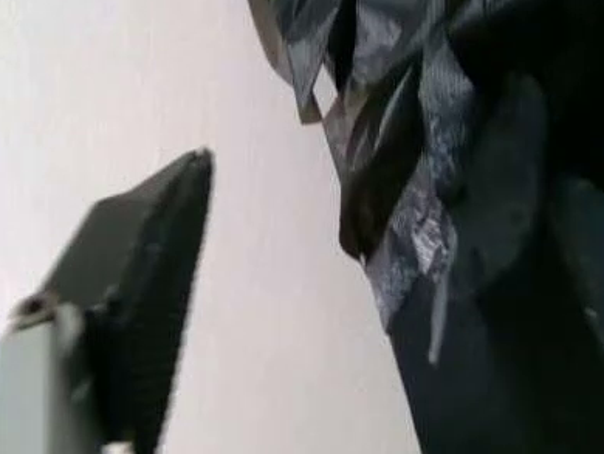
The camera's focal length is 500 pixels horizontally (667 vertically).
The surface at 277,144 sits 22 centimetres from the camera.
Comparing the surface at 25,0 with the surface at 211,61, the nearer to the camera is the surface at 211,61.
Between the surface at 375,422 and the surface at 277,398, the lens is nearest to the surface at 375,422.
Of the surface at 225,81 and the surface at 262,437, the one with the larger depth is the surface at 262,437.
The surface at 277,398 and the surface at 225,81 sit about 16 centimetres from each other.
